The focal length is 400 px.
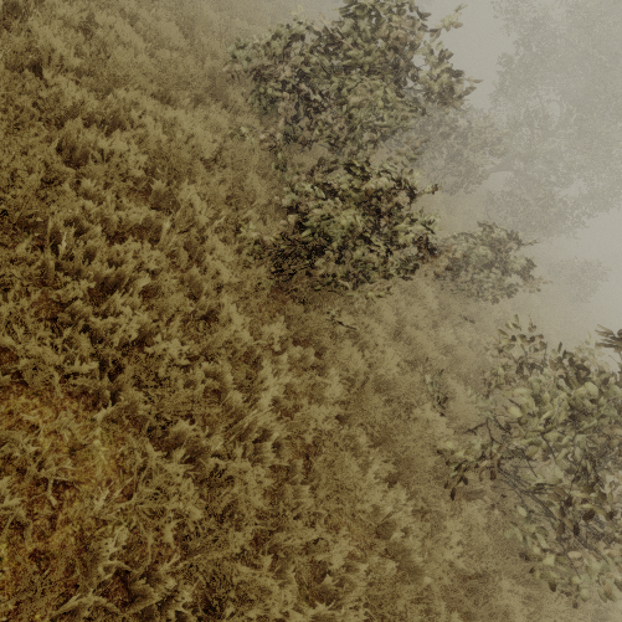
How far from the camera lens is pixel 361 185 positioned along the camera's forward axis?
15.7 ft

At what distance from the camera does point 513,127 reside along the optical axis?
1759cm

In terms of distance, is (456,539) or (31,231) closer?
(31,231)

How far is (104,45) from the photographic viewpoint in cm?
568

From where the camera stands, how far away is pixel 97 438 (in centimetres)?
313

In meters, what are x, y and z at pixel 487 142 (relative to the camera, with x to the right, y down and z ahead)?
(6.27, -6.10, 14.41)

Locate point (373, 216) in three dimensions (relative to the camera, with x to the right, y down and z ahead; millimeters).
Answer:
(811, -1272, 5299)

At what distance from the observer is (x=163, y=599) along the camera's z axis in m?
2.86

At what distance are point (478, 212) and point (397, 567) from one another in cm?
1589

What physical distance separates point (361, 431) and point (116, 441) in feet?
9.13

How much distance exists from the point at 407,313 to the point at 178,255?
4.38 metres

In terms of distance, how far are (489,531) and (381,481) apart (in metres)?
2.26

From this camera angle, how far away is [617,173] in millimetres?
18433

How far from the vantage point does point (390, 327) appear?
23.2 feet

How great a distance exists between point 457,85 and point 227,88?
14.2ft

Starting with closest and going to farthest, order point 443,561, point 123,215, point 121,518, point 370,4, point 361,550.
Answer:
point 121,518
point 123,215
point 361,550
point 443,561
point 370,4

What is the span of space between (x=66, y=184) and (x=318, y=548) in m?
4.33

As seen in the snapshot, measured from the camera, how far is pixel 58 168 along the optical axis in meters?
3.87

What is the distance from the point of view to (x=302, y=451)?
4.54m

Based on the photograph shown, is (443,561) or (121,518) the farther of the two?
(443,561)

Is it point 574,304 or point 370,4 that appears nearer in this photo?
point 370,4

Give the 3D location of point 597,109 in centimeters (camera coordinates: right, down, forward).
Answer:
(1140, -810, 1633)

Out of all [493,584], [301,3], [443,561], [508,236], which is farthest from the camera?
[301,3]
